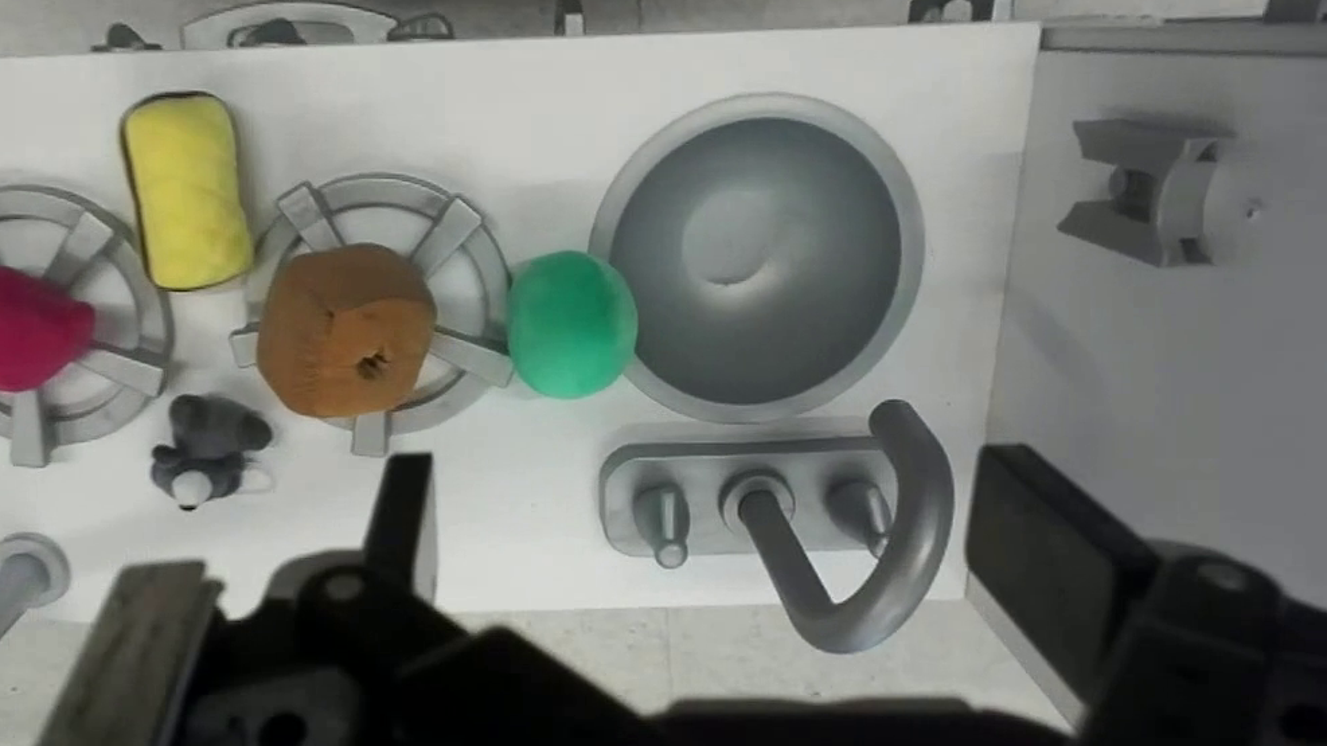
Prompt: open gripper how much for the brown toy located at column 348, row 307?
Response: ~0.074 m.

Prompt: open gripper how much for the green ball located at column 569, row 300?
Response: ~0.061 m.

Prompt: closer to camera: the brown toy located at column 348, row 307 or the grey sink basin located at column 761, row 233?
Response: The brown toy.

